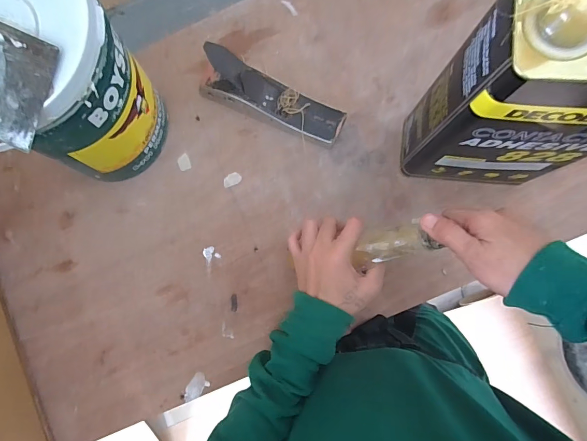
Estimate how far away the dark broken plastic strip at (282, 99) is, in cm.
46.3
